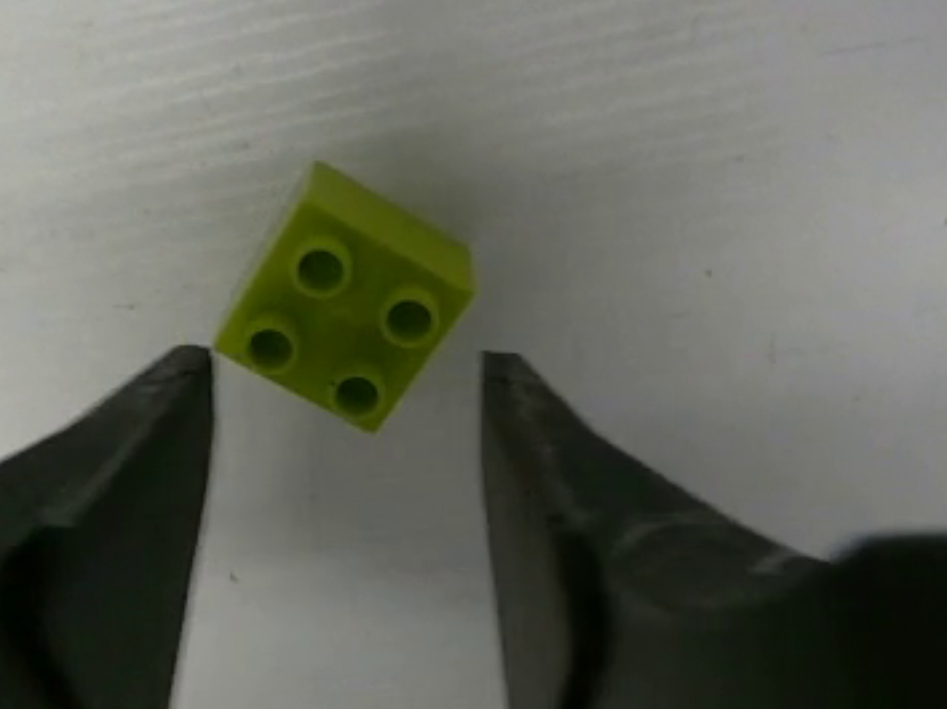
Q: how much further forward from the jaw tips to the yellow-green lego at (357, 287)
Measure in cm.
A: Approximately 2.0 cm.
